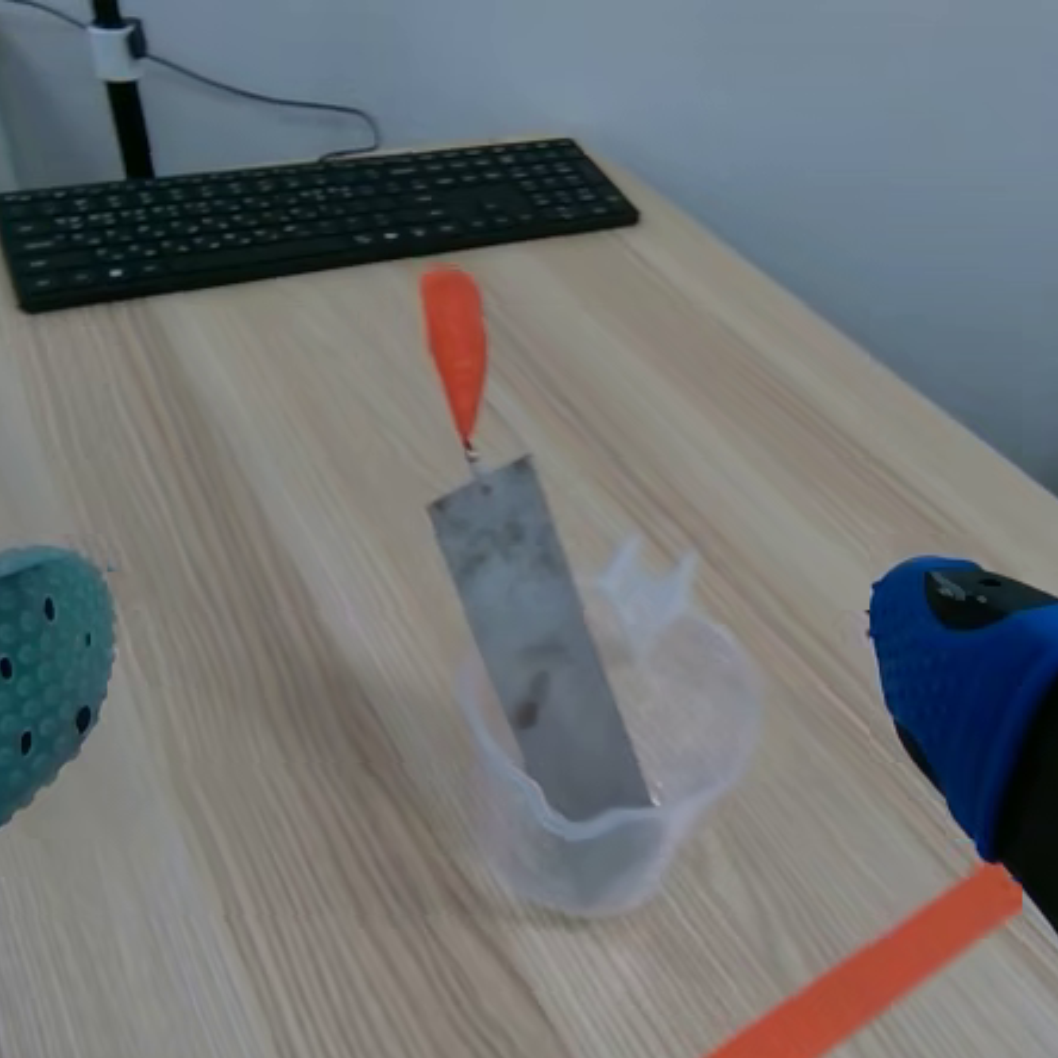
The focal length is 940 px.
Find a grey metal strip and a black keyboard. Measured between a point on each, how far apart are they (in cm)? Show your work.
Grey metal strip: at (530, 632), depth ≈ 29.7 cm
Black keyboard: at (315, 215), depth ≈ 61.3 cm
Gap in the image plane ≈ 29.8 cm
Depth gap = 61.3 - 29.7 = 31.6 cm
Straight-line distance = √(gap in the image plane² + depth gap²) = √(29.8² + 31.6²) = 43.4 cm
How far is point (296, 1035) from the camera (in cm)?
28.8
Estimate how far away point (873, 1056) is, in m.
0.306
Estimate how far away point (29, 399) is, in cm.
47.4
